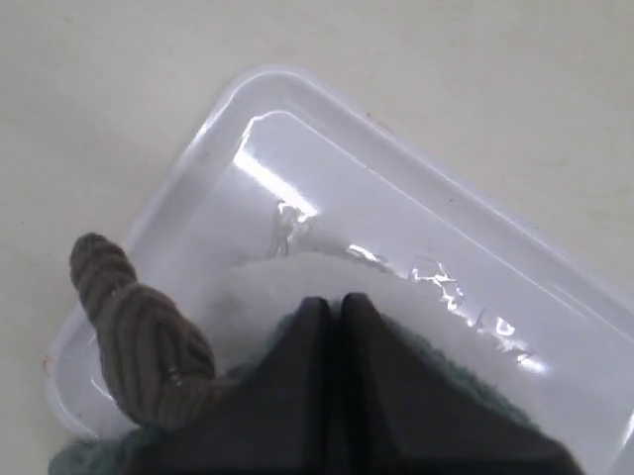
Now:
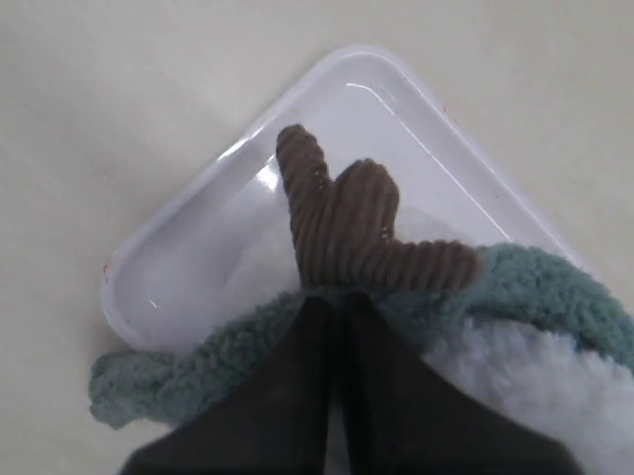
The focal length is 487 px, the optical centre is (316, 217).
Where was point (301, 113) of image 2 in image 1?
[216, 155]
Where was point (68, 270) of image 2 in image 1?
[10, 372]
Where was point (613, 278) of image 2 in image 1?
[625, 265]
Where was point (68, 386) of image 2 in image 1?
out of view
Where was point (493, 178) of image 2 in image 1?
[448, 179]
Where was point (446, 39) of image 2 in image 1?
[359, 36]
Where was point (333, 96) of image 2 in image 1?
[247, 129]
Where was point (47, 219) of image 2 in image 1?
out of view
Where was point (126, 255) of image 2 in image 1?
[63, 346]
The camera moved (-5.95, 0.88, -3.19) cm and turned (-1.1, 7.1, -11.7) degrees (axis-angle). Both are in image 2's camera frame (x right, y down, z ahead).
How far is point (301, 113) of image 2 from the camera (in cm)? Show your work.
Same point in image 1: (216, 155)
Lens distortion: small
With the camera's turn undone = (216, 155) rotated by (1.1, -7.1, 11.7) degrees = (168, 117)
Disparity in x = 168 - 301 = -133 px
Pixels from centre = 168 - 316 = -148 px
Depth = (focal length * move right - pixels from centre * move ahead) / disparity = (487 * (-5.95) - (-148) * (-3.19)) / (-133) = (-2897.65 - 472.12) / (-133) = -3369.77 / (-133) = 25.3 cm
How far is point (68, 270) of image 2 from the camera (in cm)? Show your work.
Same point in image 1: (10, 372)
Lens distortion: small
With the camera's turn undone = (10, 372) rotated by (1.1, -7.1, 11.7) degrees = (-107, 299)
Disparity in x = -107 - 68 = -175 px
Pixels from centre = -107 - 316 = -423 px
Depth = (focal length * move right - pixels from centre * move ahead) / disparity = (487 * (-5.95) - (-423) * (-3.19)) / (-175) = (-2897.65 - 1349.37) / (-175) = -4247.02 / (-175) = 24.3 cm
